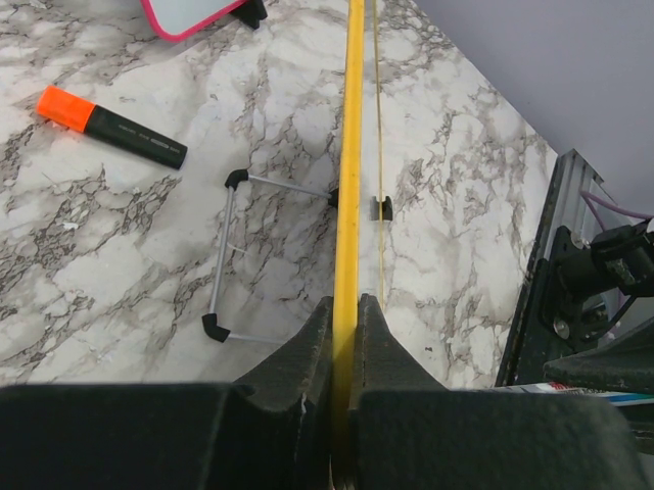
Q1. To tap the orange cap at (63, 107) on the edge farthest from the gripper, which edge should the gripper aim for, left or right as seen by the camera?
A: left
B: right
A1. A

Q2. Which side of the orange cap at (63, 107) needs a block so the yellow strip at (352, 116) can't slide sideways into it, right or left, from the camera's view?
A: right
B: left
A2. A

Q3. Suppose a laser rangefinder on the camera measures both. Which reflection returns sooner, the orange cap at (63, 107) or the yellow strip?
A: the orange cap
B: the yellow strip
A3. B

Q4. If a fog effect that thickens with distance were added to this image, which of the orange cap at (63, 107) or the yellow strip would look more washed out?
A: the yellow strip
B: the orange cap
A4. B

